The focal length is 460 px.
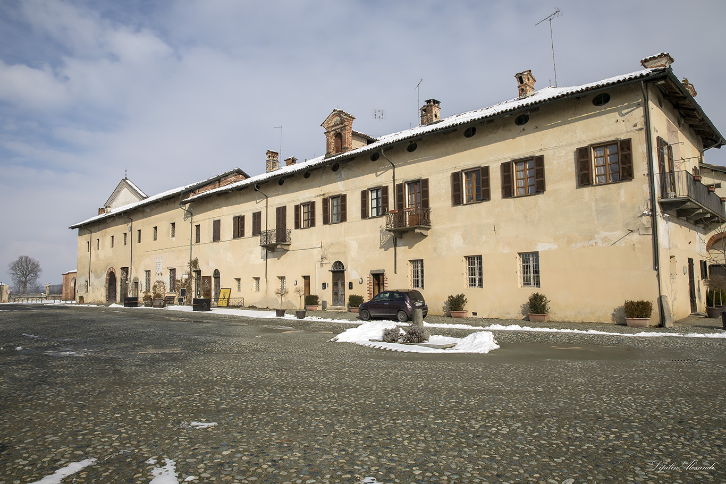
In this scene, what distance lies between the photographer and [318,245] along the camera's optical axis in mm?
25672

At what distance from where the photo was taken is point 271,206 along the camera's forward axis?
94.1 feet

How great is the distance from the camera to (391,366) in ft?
27.1

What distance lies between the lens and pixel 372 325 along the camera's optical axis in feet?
46.0

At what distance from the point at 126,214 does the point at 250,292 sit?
19.9m

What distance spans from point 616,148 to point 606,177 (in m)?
1.07

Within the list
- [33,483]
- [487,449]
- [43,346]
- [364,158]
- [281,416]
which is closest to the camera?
[33,483]

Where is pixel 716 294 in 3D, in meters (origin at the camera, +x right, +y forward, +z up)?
(14.62, 18.83, -2.15)

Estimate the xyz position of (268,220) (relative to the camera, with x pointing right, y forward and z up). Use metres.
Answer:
(-6.01, 28.86, 1.38)

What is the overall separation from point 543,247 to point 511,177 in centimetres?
311

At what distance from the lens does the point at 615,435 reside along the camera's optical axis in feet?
14.0

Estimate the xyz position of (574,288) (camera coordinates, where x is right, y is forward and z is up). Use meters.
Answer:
(7.69, 16.53, -1.68)

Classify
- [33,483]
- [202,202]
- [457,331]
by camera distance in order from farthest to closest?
[202,202], [457,331], [33,483]

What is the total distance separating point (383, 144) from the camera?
21.9 metres

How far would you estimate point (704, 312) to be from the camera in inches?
754

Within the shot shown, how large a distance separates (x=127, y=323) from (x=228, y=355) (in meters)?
10.7

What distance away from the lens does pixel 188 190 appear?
34375 mm

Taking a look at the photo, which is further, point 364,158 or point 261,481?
point 364,158

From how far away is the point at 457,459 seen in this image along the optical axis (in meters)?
3.73

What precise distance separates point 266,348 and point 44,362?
4.29m

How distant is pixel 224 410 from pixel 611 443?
3981 millimetres

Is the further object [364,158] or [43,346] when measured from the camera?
[364,158]

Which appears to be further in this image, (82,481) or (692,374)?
(692,374)
